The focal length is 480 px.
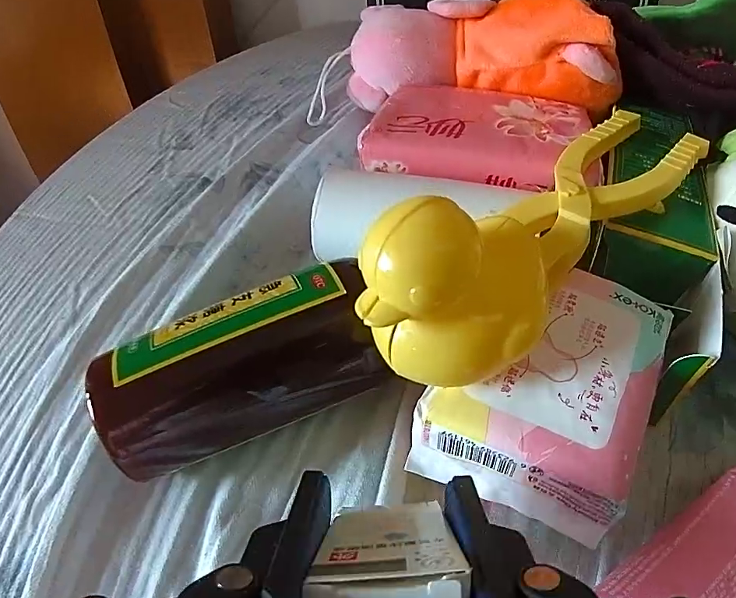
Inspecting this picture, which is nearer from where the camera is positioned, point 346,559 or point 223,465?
point 346,559

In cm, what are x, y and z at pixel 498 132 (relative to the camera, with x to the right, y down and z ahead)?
(6.2, -8.2, 21.6)

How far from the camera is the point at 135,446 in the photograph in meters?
0.14

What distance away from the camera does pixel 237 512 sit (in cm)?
15.5

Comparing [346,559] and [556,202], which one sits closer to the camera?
[346,559]

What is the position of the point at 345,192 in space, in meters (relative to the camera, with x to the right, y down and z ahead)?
(-0.010, -0.047, 0.207)

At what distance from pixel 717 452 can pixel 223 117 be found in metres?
0.40

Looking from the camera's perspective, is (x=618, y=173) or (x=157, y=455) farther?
(x=618, y=173)

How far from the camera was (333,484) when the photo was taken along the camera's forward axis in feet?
0.53

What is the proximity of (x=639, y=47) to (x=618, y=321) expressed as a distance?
7.15 inches

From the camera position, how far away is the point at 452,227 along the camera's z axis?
11.4cm

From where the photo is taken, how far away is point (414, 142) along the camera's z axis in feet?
0.71

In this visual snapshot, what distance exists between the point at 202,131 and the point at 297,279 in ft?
0.84

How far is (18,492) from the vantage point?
0.16 metres

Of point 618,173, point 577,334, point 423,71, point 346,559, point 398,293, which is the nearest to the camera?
point 346,559

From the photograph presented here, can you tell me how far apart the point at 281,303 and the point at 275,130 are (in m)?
0.22

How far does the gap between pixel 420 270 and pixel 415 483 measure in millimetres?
83

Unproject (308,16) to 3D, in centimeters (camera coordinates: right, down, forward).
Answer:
(-7.9, -37.4, 54.8)

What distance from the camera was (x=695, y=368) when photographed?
0.440ft

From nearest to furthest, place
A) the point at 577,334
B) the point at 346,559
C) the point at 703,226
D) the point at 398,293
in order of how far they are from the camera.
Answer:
the point at 346,559 < the point at 398,293 < the point at 577,334 < the point at 703,226

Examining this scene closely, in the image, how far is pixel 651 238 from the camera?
0.539 feet

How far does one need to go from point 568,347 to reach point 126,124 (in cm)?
42.7

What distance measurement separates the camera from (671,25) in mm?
231
